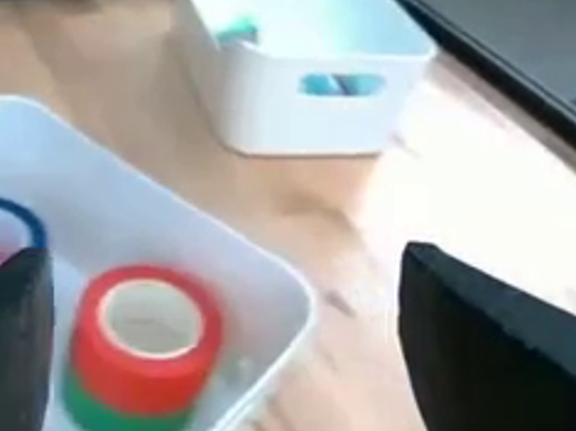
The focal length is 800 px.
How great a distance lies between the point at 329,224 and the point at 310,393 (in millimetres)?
131

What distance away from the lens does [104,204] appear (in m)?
0.374

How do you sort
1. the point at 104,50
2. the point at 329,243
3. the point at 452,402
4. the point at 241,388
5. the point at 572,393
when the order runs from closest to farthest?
the point at 572,393 < the point at 452,402 < the point at 241,388 < the point at 329,243 < the point at 104,50

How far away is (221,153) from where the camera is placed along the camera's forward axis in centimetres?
52.3

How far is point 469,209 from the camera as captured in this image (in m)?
0.543

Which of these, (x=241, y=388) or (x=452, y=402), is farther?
(x=241, y=388)

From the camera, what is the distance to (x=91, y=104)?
527mm

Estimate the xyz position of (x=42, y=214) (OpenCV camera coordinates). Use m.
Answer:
(-0.126, 0.000, 0.396)

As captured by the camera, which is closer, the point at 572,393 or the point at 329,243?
the point at 572,393

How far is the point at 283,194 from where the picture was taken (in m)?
0.507

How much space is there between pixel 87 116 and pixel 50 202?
139 millimetres

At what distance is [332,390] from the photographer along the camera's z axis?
1.299ft

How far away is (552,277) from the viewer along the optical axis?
0.509m

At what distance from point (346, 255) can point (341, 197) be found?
5.6 centimetres

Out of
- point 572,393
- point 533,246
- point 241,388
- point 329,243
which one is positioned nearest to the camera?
point 572,393

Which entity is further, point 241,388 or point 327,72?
point 327,72

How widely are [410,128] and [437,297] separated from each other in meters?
0.518

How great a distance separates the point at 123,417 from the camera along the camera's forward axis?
32.1 centimetres

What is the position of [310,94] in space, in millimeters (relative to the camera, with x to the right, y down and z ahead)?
(12, -76, 503)

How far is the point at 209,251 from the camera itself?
1.148 feet

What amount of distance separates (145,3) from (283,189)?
0.250 metres

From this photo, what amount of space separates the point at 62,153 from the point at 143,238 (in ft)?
0.192

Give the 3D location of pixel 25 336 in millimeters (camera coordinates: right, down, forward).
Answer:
(-29, 13, 86)
